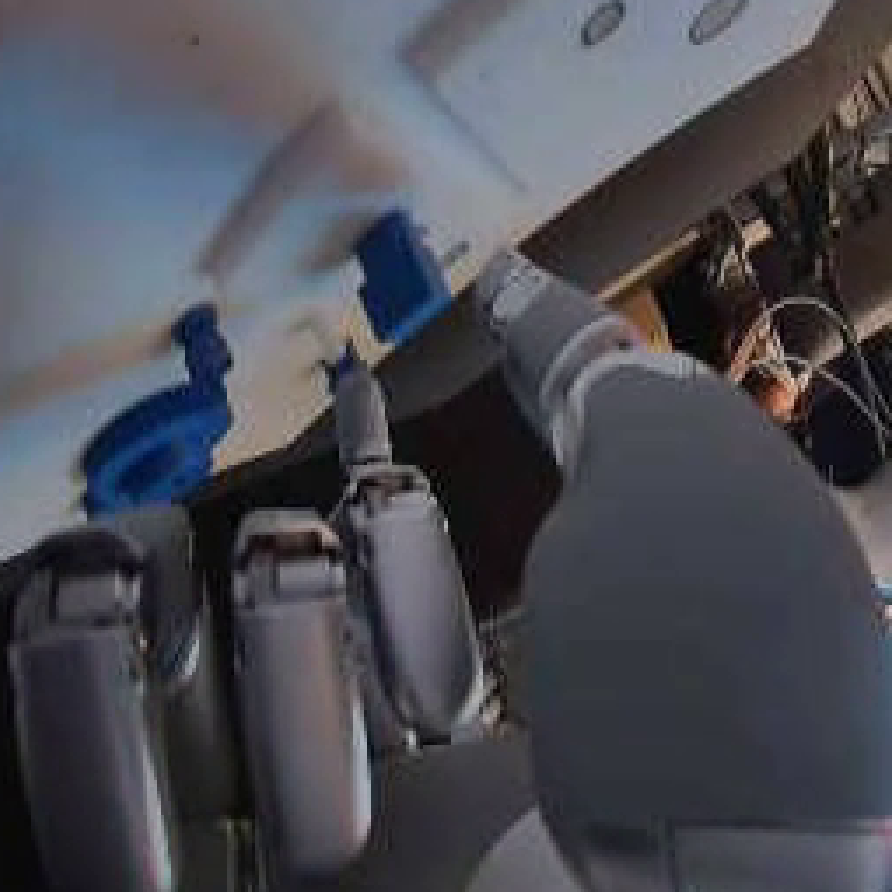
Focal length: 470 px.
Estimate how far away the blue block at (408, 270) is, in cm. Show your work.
Physical size ~ 2.3 cm
Endpoints: (362, 293), (437, 256)
Size in pixels = sqrt((437 - 362)**2 + (293 - 256)**2) = 84 px
Distance from the camera = focal length * physical size / size in pixels = 470 * 2.3 / 84 = 12.9 cm
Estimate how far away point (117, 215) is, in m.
0.069
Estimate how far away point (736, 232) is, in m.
1.114
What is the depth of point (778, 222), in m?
0.583
